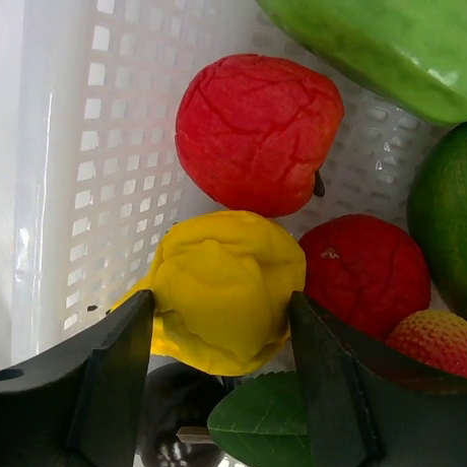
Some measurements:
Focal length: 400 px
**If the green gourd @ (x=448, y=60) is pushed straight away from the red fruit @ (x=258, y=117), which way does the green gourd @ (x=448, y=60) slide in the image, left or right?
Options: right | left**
right

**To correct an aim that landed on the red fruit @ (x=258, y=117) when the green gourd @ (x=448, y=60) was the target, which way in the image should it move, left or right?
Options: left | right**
right

